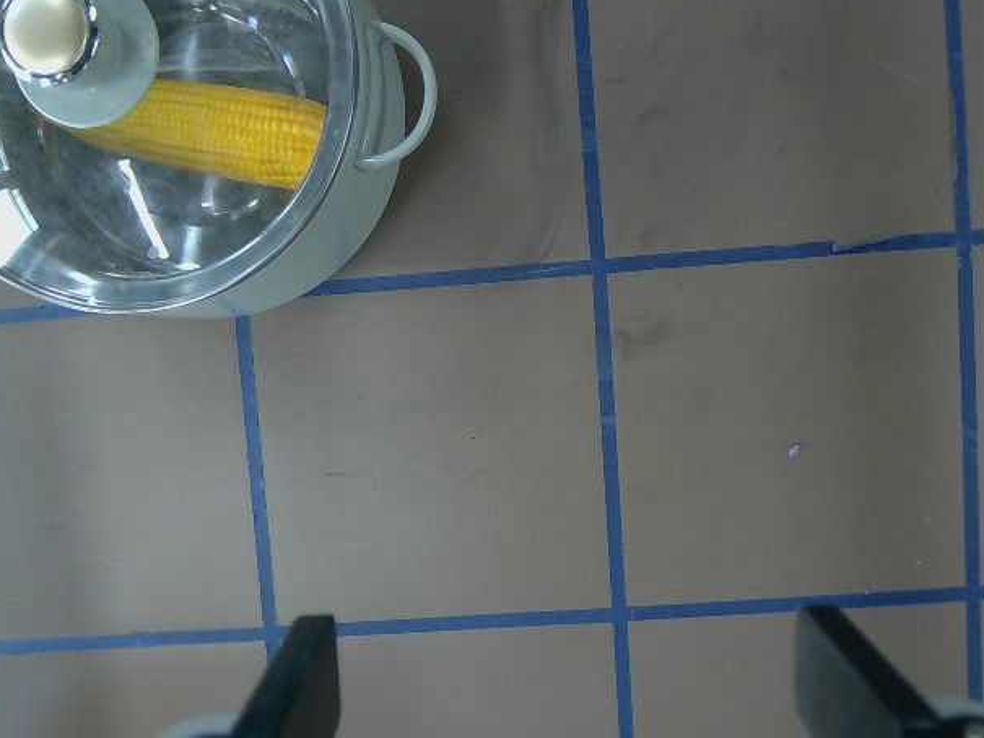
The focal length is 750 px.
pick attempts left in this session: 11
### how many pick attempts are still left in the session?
there are 11 pick attempts left.

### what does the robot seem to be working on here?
probably handling a lidded pot

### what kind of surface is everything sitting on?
brownish surface with a taped grid

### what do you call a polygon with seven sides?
a heptagon

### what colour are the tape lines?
blue

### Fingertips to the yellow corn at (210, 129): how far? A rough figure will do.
Distance from the claw tips to the yellow corn at (210, 129) is estimated at 35 centimeters.

